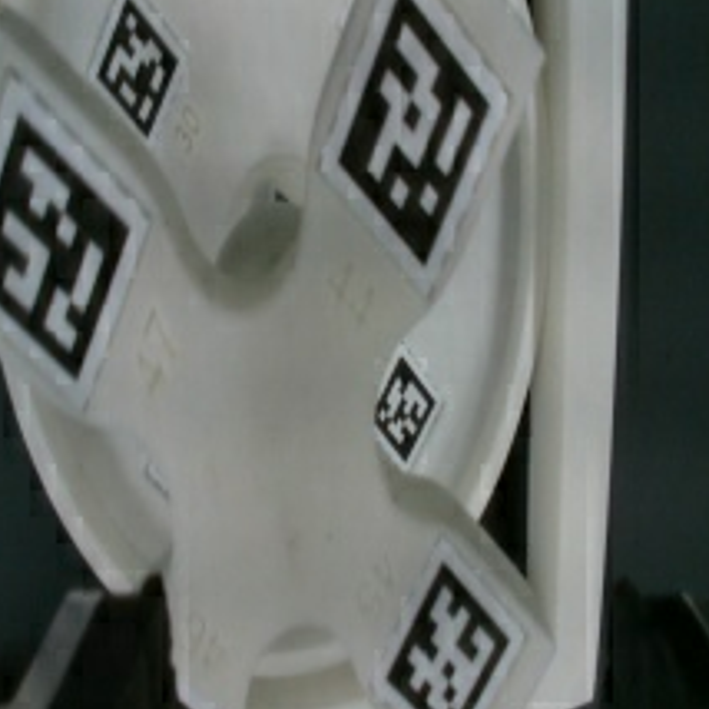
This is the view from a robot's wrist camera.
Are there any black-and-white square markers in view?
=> Yes, several.
I'd like the distance from the camera to the point at pixel (468,382). Answer in centimetres. No need to be exact. Return JSON.
=> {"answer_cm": 22}
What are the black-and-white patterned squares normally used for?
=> Helping cameras track position and orientation.
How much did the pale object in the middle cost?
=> Can't tell from the photo.
